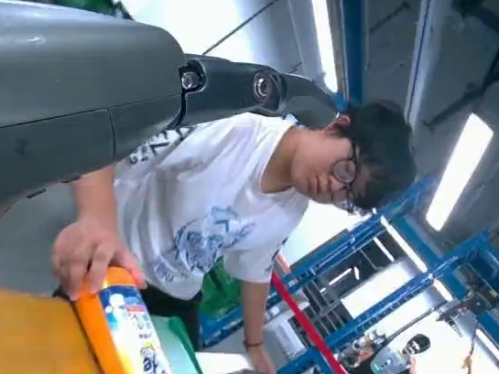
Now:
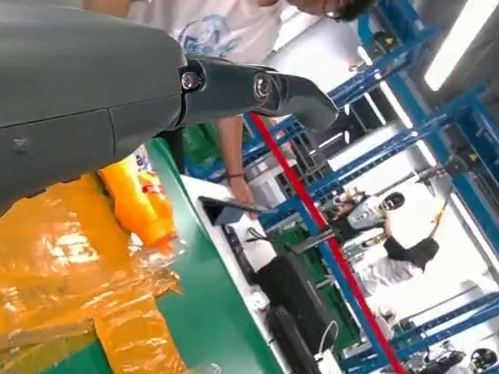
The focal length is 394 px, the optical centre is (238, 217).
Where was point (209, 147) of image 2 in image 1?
[221, 297]
